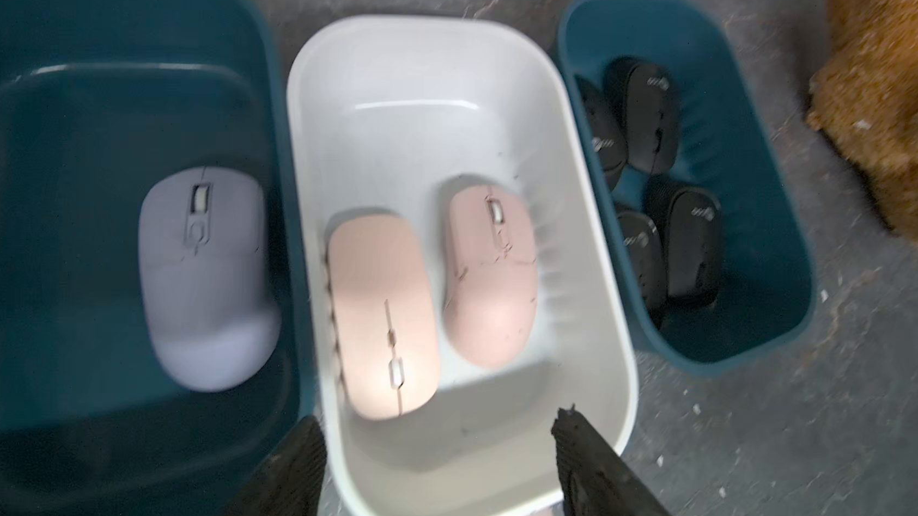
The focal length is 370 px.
* **measured depth of the white bin @ (429,107):** 26.4 cm
* **the white bin @ (429,107) vert. offset from the gripper's centerline, wrist cam:** up 4.5 cm
* **fingertip-nearest of the pink mouse @ (491,257), the black mouse @ (640,89):** the pink mouse
